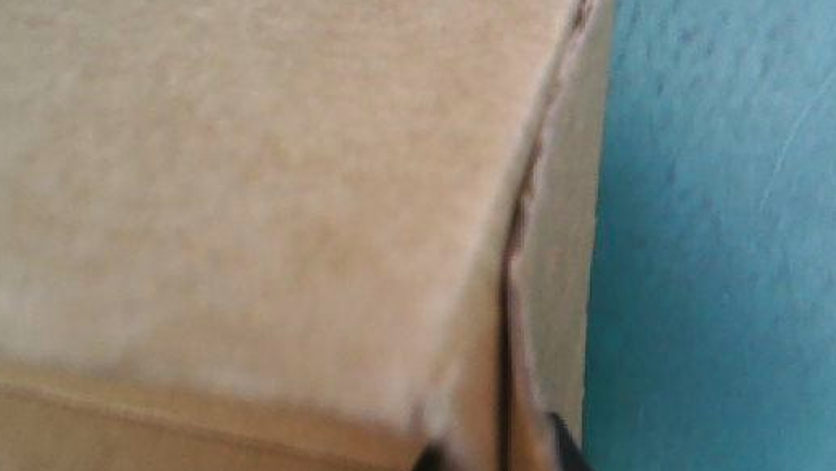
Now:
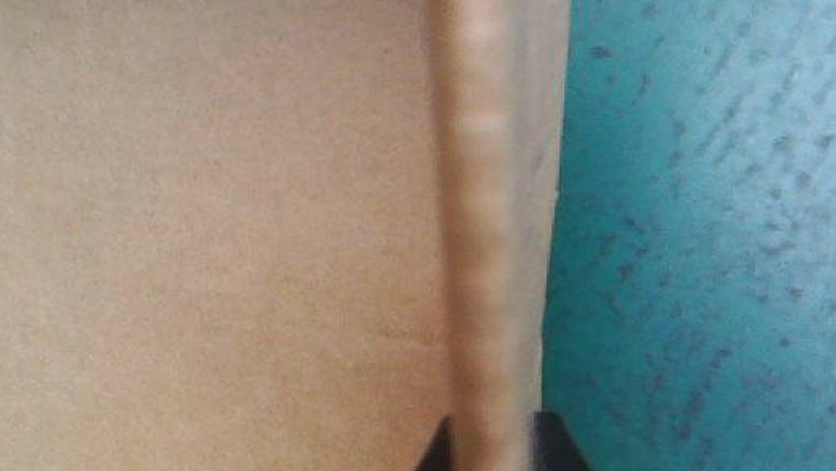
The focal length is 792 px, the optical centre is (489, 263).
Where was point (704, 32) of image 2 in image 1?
out of view
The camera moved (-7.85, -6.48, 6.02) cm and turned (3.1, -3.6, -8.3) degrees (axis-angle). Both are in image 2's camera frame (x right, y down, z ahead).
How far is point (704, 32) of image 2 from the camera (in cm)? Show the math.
In image 1: out of view, so can't triangulate
Depth by eye ~ 20.1 cm
